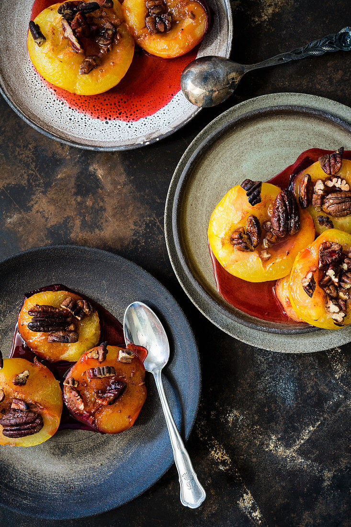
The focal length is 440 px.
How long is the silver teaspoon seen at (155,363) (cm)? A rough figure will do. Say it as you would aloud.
fourteen centimetres
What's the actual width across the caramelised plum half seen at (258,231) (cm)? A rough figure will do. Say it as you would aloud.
six centimetres
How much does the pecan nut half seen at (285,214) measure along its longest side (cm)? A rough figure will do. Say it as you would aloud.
three centimetres
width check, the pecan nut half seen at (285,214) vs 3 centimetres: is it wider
no
